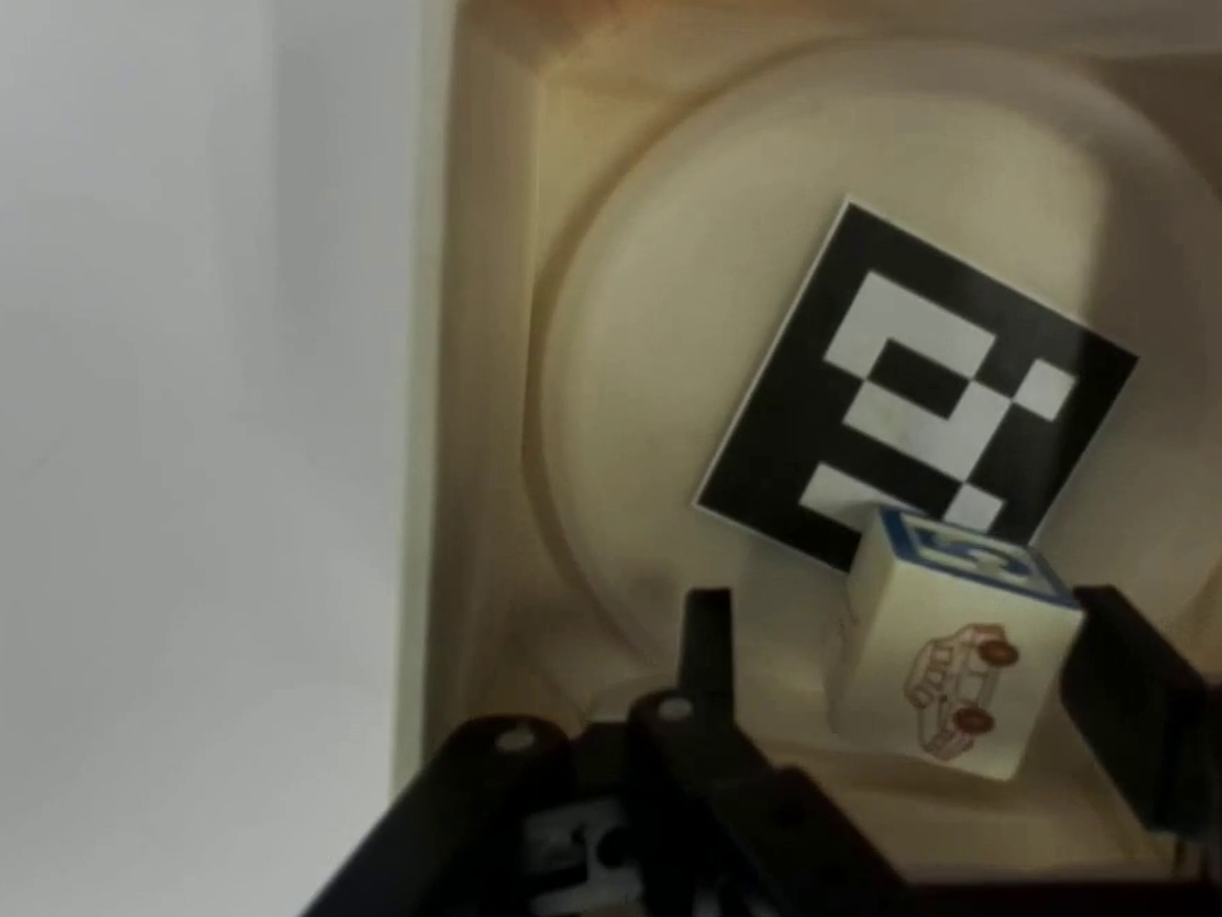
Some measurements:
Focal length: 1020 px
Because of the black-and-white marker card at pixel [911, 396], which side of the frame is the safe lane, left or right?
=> left
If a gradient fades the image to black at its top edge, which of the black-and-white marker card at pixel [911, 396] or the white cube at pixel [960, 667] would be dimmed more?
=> the black-and-white marker card
